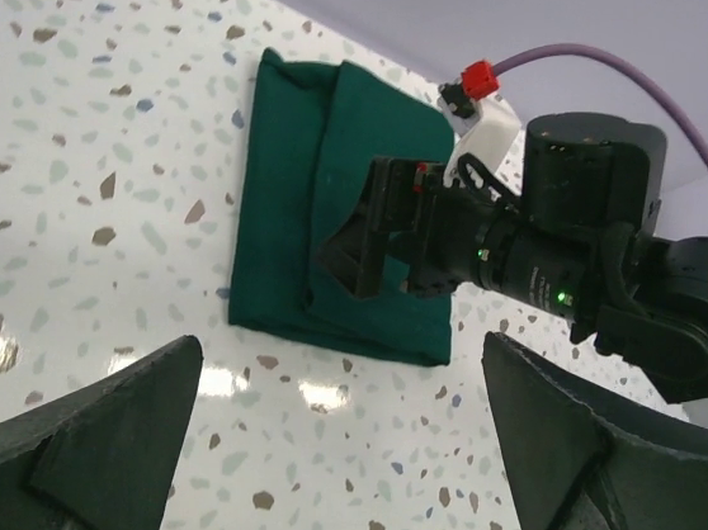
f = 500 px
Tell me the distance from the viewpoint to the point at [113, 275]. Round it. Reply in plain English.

The point at [113, 275] lies at roughly 0.40 meters from the camera.

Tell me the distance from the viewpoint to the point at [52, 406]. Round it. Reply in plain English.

The point at [52, 406] lies at roughly 0.09 meters from the camera.

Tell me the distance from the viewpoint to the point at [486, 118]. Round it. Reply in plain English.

The point at [486, 118] lies at roughly 0.32 meters from the camera.

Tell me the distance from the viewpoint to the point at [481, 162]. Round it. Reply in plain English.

The point at [481, 162] lies at roughly 0.34 meters from the camera.

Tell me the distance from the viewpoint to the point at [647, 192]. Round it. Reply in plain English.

The point at [647, 192] lies at roughly 0.24 meters from the camera.

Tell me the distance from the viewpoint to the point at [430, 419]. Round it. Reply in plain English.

The point at [430, 419] lies at roughly 0.52 meters from the camera.

